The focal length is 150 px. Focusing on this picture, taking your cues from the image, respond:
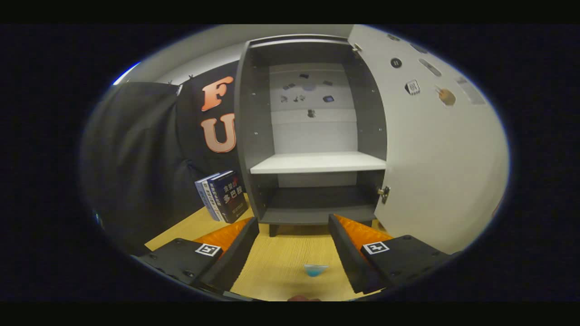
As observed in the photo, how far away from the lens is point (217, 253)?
68 mm

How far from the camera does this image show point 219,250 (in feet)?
0.235

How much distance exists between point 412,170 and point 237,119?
16.94 inches

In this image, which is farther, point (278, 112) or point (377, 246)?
point (278, 112)

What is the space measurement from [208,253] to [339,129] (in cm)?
64.5

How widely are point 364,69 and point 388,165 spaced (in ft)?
1.251

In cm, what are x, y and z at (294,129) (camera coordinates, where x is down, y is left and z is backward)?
(-19.7, -0.2, -62.3)

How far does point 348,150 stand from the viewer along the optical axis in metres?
0.626

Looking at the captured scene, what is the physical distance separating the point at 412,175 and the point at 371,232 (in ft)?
0.822

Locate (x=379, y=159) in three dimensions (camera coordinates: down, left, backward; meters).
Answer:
(-0.035, -0.279, -0.428)

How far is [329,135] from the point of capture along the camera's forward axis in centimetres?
61.6

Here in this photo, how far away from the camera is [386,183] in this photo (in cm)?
36.1

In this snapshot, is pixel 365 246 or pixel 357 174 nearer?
pixel 365 246

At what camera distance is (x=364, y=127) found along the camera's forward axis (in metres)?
0.512

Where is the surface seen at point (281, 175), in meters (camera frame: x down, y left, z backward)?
(0.039, 0.061, -0.718)

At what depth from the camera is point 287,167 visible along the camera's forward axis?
408 mm

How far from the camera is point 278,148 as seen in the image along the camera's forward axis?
65.4 cm

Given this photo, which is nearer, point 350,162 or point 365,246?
point 365,246

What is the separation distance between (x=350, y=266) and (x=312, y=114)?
2.055 ft

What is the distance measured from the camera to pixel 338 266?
31.6cm

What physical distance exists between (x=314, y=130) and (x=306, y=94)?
0.633ft

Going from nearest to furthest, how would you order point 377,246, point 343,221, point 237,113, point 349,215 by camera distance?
point 377,246, point 343,221, point 237,113, point 349,215

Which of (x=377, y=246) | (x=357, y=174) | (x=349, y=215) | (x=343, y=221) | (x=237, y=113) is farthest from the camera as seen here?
(x=357, y=174)
